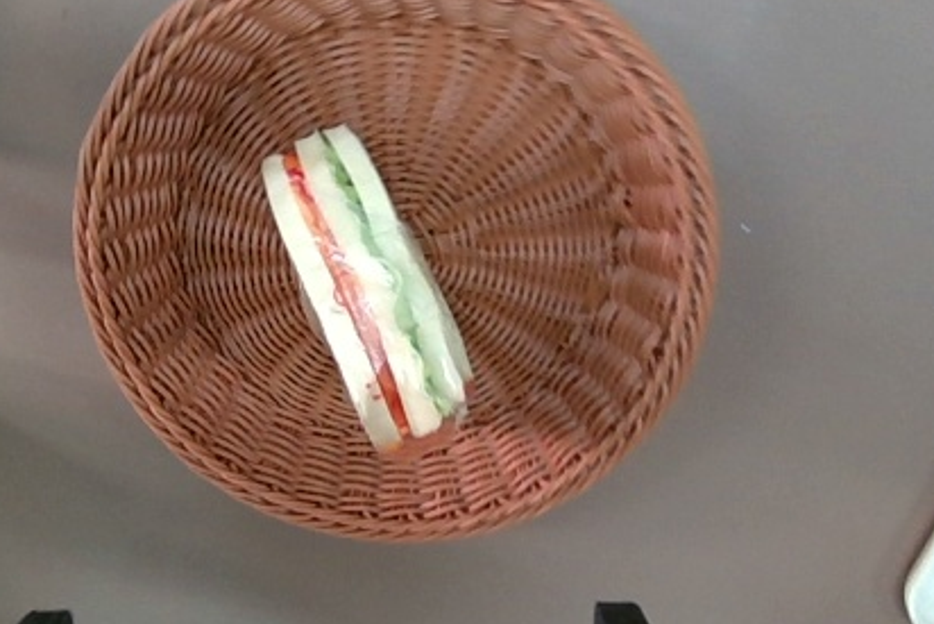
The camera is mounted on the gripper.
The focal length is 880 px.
the basket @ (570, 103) vert. offset from the tool axis, wrist cam: Up: 0.100 m.
the basket left or right of hand: Right.
Tool tip up/down in camera frame to the sandwich: Up.
depth at the sandwich: 0.371 m.
